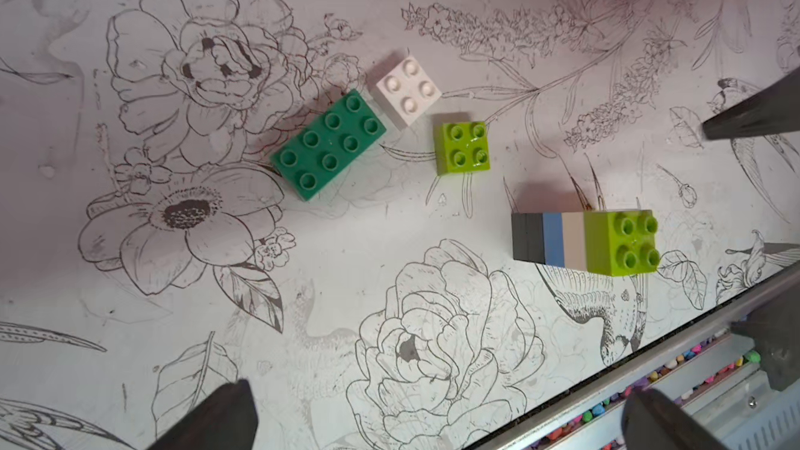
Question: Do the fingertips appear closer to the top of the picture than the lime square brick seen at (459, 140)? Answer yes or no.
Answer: no

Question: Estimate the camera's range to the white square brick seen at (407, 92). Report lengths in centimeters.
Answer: 25.5 centimetres

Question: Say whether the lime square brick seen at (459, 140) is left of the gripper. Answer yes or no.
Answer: no

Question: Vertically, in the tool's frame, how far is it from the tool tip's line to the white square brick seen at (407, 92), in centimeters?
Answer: 1.9 centimetres up

